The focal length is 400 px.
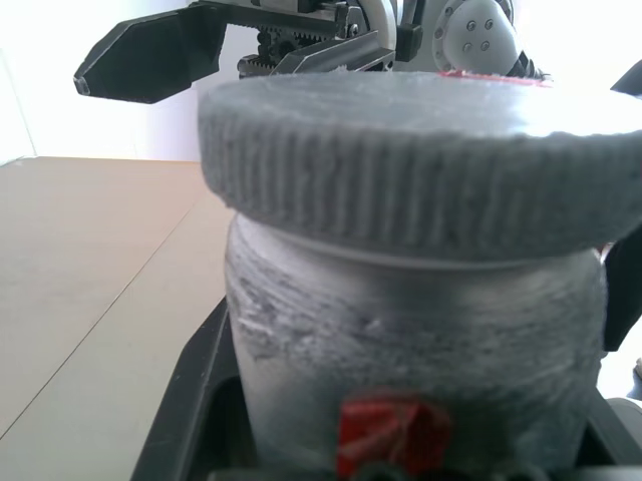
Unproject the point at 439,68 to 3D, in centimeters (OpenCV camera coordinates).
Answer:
(7.3, -10.7, 24.1)

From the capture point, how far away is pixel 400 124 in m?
0.050

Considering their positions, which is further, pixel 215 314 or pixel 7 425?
pixel 7 425

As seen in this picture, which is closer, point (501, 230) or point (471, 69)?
point (501, 230)

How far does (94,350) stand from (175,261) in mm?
139

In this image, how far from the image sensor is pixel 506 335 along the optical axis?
0.058 metres

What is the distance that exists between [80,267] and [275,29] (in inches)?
14.92

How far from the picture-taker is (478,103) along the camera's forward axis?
62 millimetres

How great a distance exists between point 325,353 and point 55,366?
13.10 inches

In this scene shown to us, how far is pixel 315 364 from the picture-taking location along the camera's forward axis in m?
0.061

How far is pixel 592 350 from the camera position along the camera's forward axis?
0.208 ft

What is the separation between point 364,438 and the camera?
59mm

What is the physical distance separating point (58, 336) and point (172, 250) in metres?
0.153

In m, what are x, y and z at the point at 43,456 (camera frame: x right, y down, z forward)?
(-0.174, 0.135, 0.243)

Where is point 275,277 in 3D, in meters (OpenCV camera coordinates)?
(-0.007, 0.006, 0.062)

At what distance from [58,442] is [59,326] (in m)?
0.124

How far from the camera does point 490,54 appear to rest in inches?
9.20

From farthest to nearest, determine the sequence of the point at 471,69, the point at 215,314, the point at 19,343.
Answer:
the point at 19,343 → the point at 471,69 → the point at 215,314

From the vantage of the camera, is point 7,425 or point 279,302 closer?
point 279,302

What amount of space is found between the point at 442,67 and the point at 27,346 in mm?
382

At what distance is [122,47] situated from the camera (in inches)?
5.18

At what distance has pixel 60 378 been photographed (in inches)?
11.63

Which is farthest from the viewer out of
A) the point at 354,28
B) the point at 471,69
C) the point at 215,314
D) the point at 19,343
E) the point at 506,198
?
the point at 19,343
